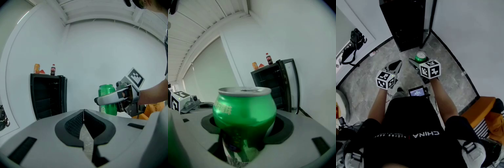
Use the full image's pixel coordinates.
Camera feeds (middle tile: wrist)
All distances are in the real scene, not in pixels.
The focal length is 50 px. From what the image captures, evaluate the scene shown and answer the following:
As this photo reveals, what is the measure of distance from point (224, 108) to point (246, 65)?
98.7 centimetres

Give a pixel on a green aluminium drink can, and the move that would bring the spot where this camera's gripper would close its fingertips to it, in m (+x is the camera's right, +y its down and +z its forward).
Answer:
(243, 111), offset (0.006, -0.011, -0.036)

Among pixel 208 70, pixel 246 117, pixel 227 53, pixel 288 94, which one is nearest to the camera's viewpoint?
pixel 246 117

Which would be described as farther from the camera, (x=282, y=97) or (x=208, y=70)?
(x=208, y=70)

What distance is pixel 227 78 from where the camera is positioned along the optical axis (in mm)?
1071

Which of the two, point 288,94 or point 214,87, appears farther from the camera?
point 214,87

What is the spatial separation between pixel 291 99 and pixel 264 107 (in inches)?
27.00

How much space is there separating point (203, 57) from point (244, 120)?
6.814ft

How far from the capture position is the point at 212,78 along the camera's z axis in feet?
3.78

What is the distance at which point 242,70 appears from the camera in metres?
0.99

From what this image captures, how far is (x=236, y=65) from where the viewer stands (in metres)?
0.99

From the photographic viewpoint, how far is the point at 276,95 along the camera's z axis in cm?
90.1

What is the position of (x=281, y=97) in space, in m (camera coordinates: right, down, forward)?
(0.564, 0.248, 0.886)

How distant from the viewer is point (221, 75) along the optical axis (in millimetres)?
1081

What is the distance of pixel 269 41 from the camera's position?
0.78 metres

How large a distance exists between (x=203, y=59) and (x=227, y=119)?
2035mm

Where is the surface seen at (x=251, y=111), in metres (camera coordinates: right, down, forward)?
(0.000, 0.043, 0.072)

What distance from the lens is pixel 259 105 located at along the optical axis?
7.8 cm
